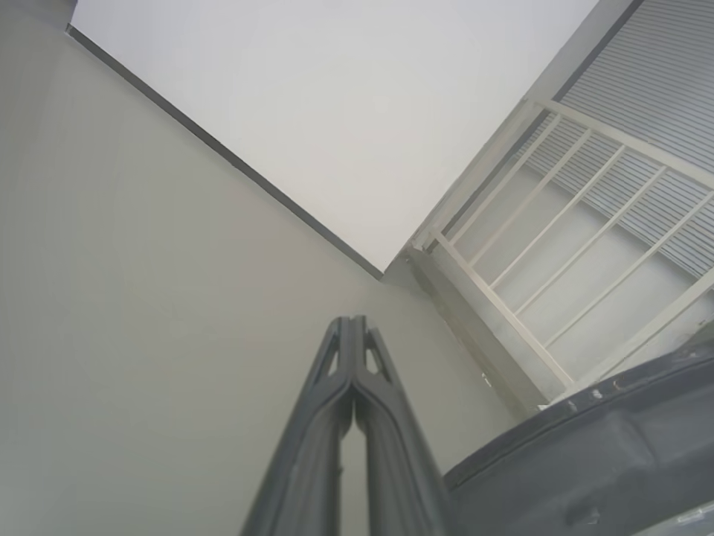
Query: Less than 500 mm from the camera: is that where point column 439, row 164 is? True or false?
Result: false
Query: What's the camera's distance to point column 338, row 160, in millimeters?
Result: Close to 1209 mm.
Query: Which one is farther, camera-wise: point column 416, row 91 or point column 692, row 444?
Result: Looks like point column 416, row 91.
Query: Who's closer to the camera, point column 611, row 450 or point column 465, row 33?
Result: The closer one is point column 611, row 450.
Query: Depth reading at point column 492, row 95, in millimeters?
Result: The depth is 1056 mm.
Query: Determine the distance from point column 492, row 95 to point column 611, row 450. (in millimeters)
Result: 1112 mm or so.
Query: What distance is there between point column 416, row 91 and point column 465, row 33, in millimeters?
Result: Approximately 203 mm.
